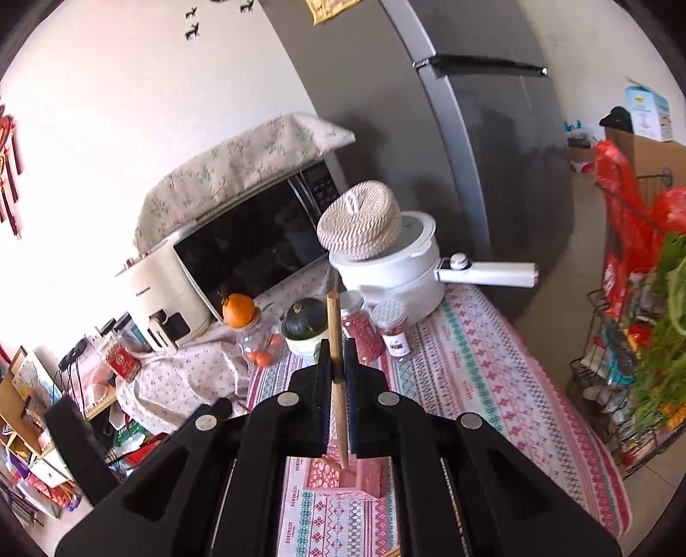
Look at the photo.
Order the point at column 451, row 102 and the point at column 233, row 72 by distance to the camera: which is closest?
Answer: the point at column 451, row 102
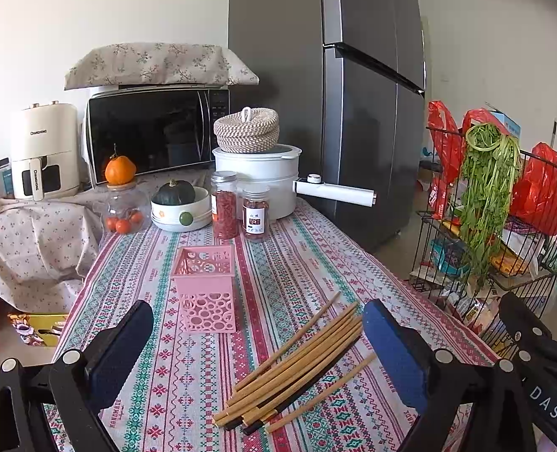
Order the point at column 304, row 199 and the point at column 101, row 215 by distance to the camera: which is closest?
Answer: the point at column 101, row 215
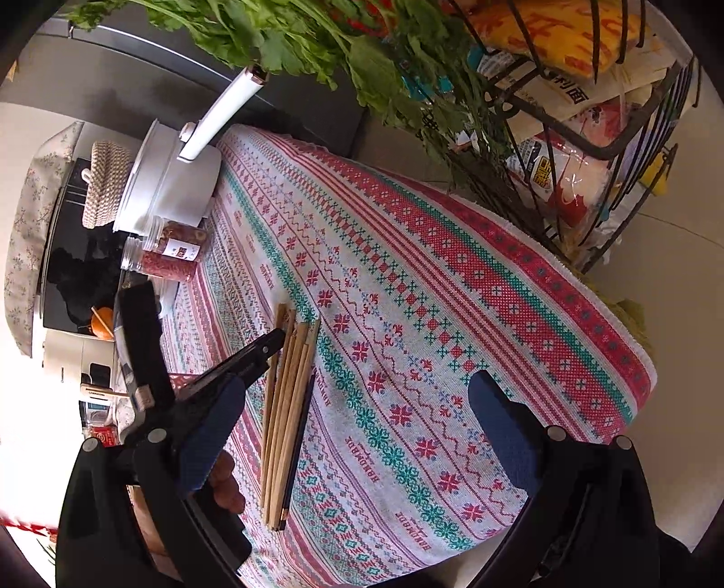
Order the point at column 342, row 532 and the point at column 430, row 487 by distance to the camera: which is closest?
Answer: the point at column 430, row 487
